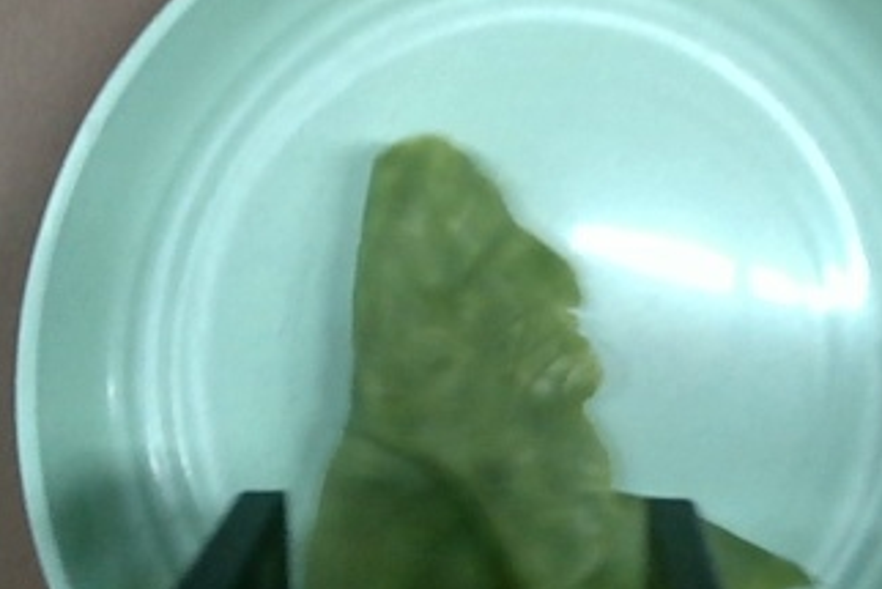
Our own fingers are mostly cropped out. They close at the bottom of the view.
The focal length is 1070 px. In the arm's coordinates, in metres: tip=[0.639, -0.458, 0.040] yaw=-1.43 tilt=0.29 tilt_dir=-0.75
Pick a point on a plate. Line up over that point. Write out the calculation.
Plate: at (708, 91)
Spot straight below the gripper: (455, 563)
Gap right in the image ≈ 0.058 m
Gap up in the image ≈ 0.085 m
Image right, in the arm's axes = (cos(yaw), sin(yaw)) = (cos(-1.43), sin(-1.43)) = (0.140, -0.990)
Image up, in the arm's axes = (-sin(yaw), cos(yaw)) = (0.990, 0.140)
Move = gap right × image right + gap up × image up = 0.058 × (0.140, -0.990) + 0.085 × (0.990, 0.140) = (0.092, -0.046) m
Target = tip + move = (0.639, -0.458) + (0.092, -0.046) = (0.731, -0.504) m
Length of the move = √(0.092² + (-0.046)²) = 0.103 m
Lined up before moving (within 0.02 m)? 0.103 ≥ 0.02, so no
